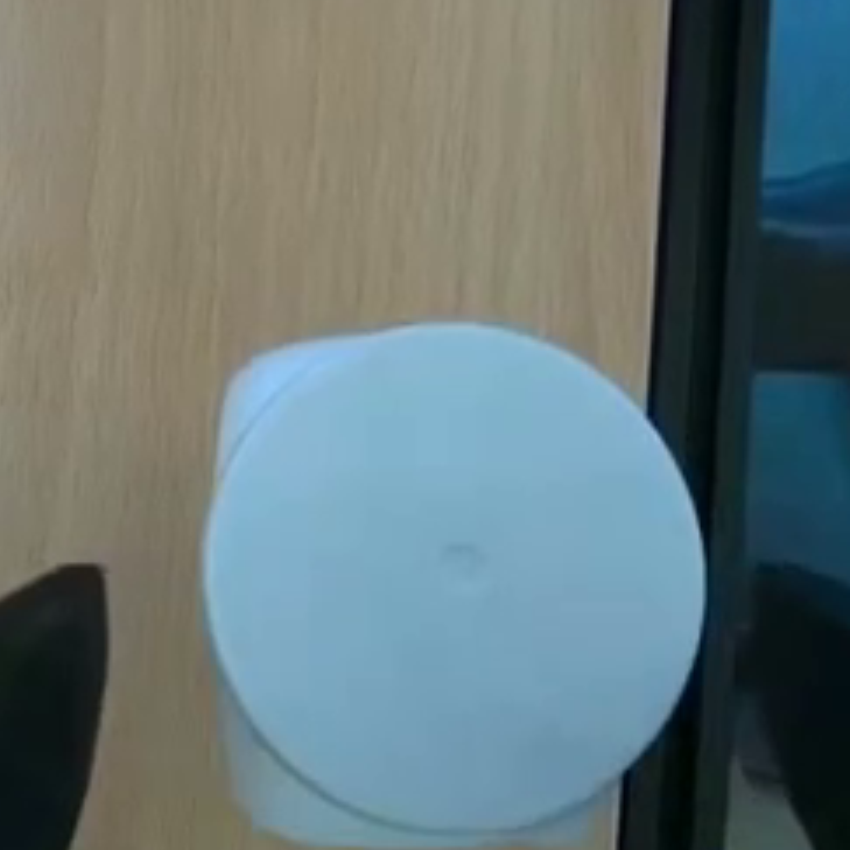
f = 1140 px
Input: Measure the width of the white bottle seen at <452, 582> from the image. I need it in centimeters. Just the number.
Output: 3.9
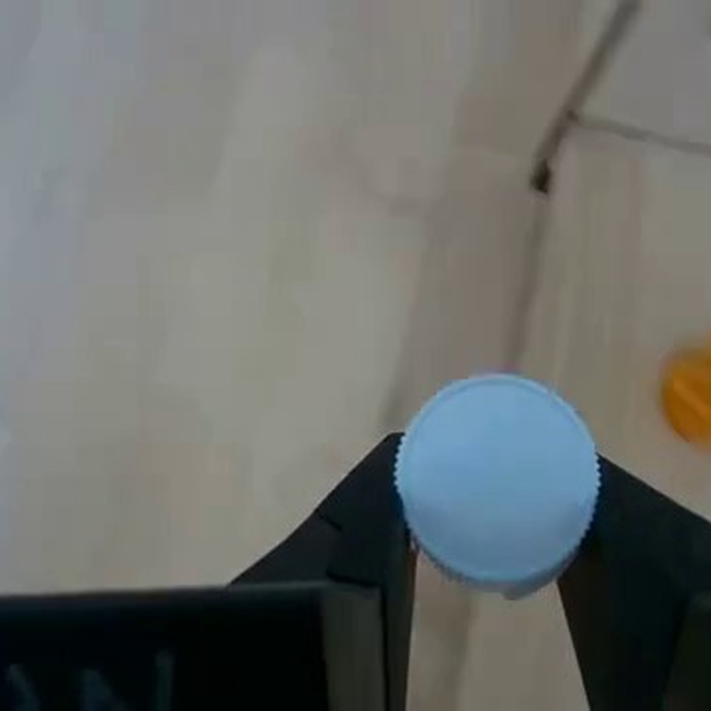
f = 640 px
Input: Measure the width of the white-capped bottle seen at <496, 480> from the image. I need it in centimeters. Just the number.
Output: 2.6
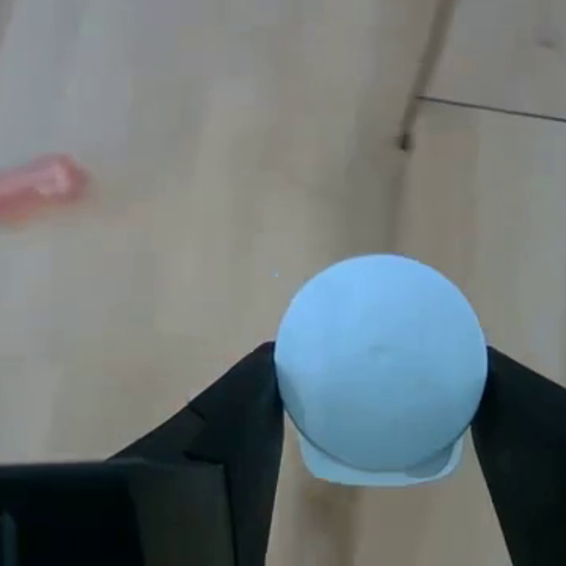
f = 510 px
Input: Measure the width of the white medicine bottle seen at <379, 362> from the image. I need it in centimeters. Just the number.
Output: 3.8
